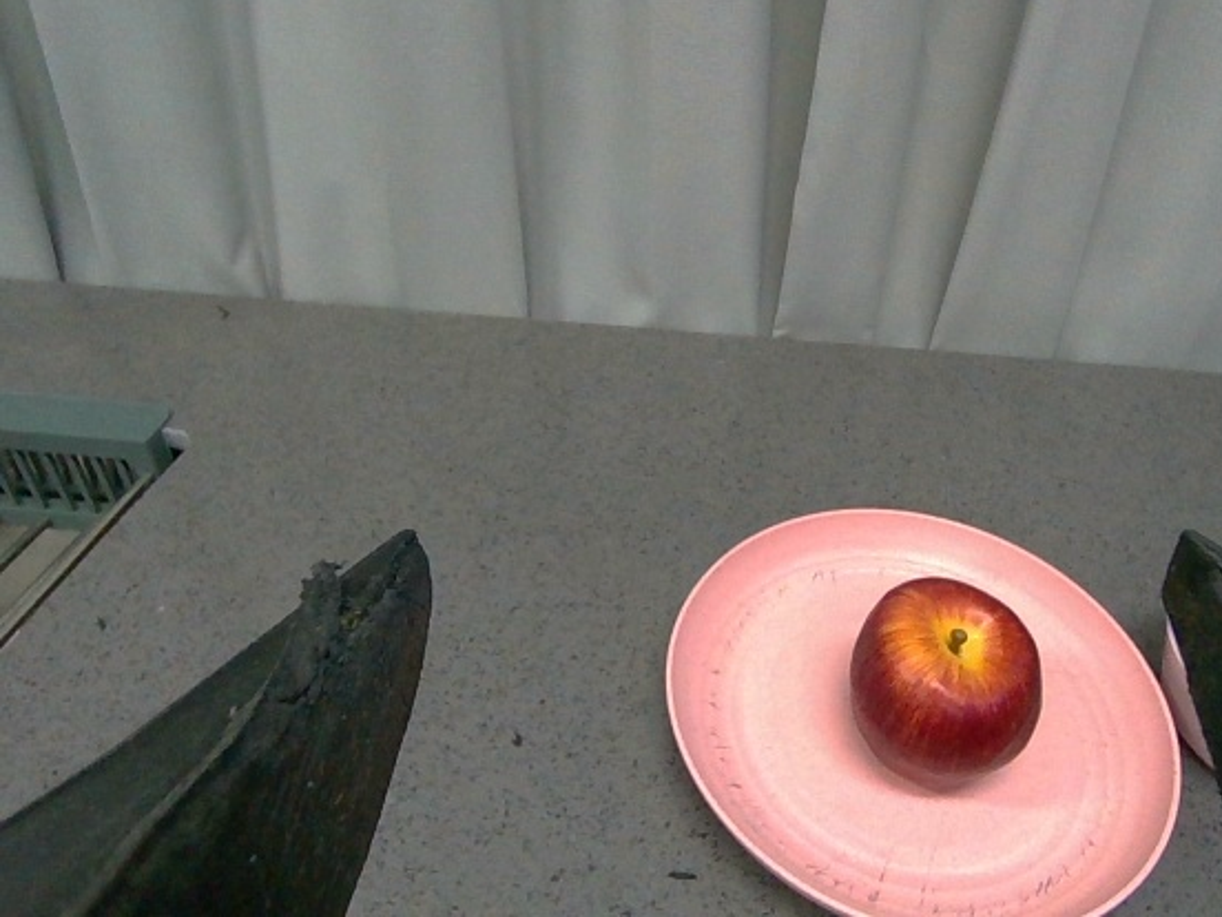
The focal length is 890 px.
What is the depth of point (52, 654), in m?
0.42
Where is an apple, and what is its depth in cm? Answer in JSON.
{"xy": [946, 681], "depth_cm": 34.4}
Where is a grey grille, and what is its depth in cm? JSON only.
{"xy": [67, 464], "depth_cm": 58.9}
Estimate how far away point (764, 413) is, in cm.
62.2
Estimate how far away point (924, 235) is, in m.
0.66
